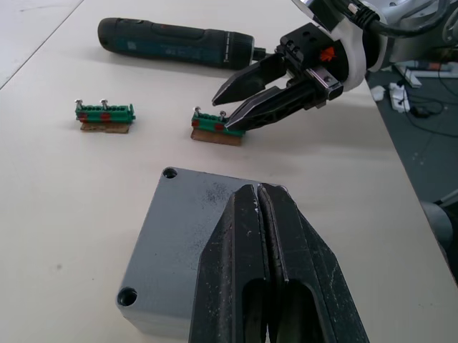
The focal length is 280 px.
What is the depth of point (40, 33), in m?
0.357
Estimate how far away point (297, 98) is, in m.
0.220
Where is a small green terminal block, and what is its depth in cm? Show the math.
Position in the image: (104, 113)
Edges: (75, 110), (133, 112)
Span in the image = sqrt((133 - 75)^2 + (112 - 110)^2) = 58 px
Real span: about 4.9 cm
Distance from the camera = focal length * real span / span in the image = 280 * 4.9 / 58 = 23.7 cm
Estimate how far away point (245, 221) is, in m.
0.070
